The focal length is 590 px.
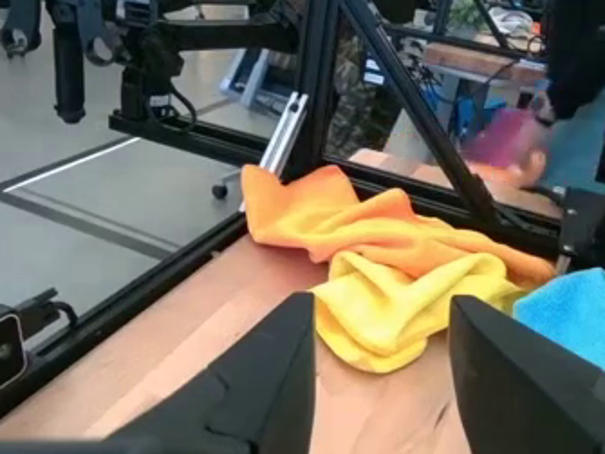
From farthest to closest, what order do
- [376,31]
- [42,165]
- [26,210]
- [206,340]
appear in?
[42,165] → [26,210] → [376,31] → [206,340]

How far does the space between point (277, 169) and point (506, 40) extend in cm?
145.0

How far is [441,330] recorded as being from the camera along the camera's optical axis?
18.27 inches

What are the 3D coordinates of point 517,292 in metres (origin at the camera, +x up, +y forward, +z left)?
(-0.054, 0.476, -0.179)

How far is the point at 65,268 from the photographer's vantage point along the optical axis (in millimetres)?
1813

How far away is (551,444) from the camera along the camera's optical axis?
64 millimetres

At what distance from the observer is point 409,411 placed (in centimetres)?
38.3

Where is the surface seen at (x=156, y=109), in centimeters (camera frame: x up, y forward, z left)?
(15.3, 76.8, 18.9)

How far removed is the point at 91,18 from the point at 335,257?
397 millimetres

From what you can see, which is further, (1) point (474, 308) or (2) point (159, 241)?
(2) point (159, 241)

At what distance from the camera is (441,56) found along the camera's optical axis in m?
1.78

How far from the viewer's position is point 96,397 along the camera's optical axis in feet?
1.20

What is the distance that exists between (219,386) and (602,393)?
46 mm

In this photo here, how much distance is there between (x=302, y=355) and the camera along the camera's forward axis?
0.290 ft

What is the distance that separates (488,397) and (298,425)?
29mm

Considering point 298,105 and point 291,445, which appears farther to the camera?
point 298,105

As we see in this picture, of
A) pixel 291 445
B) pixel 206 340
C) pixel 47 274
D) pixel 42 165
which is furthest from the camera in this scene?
pixel 42 165

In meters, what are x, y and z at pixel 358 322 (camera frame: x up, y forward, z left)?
(-0.071, 0.431, -0.042)

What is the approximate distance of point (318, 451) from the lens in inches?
13.57

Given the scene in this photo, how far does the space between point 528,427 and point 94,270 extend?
1.88m

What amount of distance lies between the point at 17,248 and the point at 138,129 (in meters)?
1.33

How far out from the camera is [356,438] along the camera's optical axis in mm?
358
